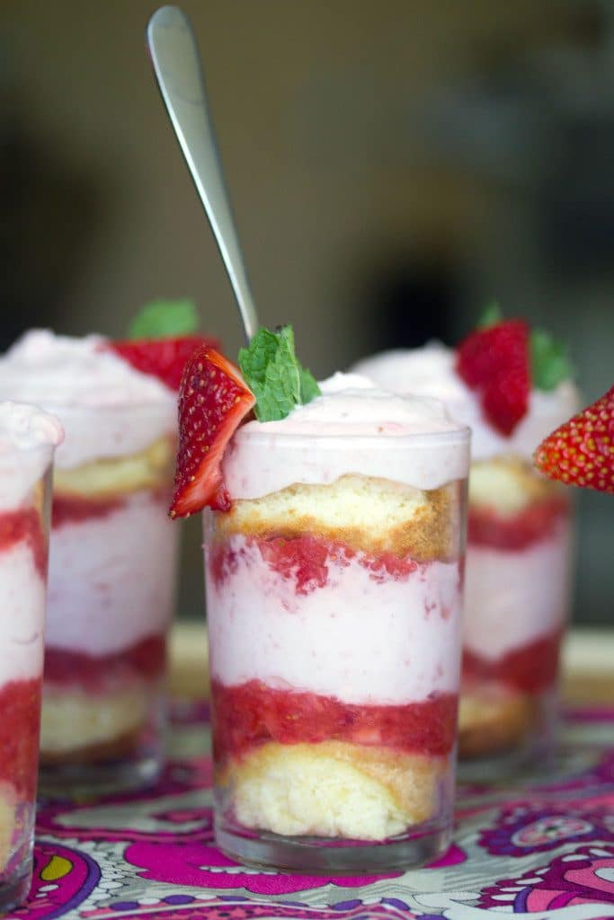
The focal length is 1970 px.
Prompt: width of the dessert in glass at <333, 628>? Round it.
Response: ~0.06 meters

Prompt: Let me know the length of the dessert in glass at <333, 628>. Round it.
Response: ~0.12 meters

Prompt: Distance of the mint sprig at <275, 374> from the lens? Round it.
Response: ~0.46 meters

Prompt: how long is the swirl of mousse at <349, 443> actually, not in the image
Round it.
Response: ~0.06 meters

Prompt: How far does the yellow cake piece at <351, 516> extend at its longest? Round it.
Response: ~0.05 meters

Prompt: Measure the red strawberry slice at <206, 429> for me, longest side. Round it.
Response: ~0.04 meters

